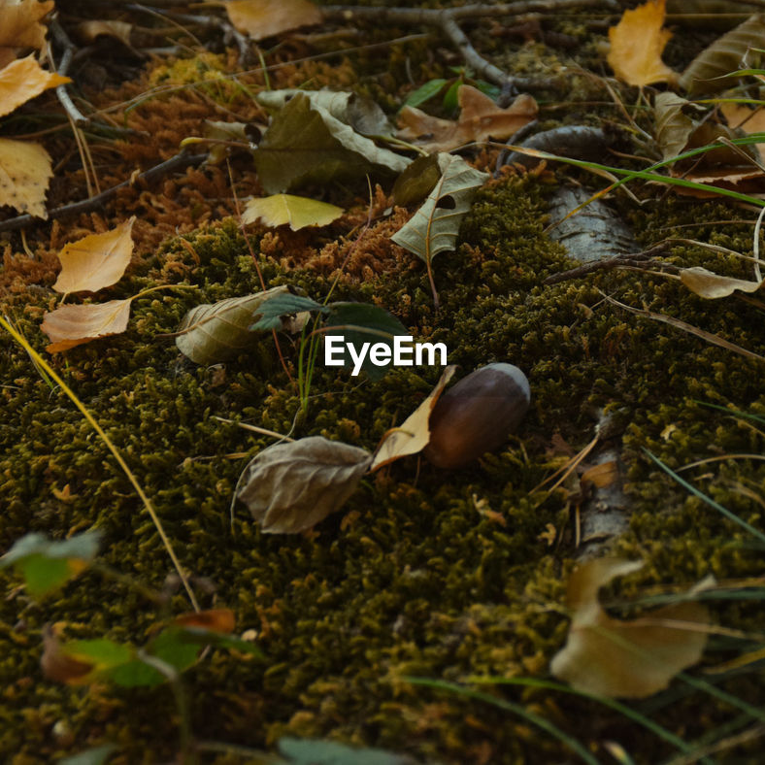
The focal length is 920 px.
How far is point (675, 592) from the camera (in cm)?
16.7
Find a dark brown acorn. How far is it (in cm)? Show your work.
Pixel: (477, 415)
Edge pixels: (429, 460), (521, 371)
Apparent size = √((521 − 429)² + (460 − 371)²) = 128 px
Physical size ≈ 2.8 cm
Distance from the camera = focal length × physical size / apparent size = 920 × 2.8 / 128 = 20.1 cm
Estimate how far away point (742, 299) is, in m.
0.221
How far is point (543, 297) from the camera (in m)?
0.228
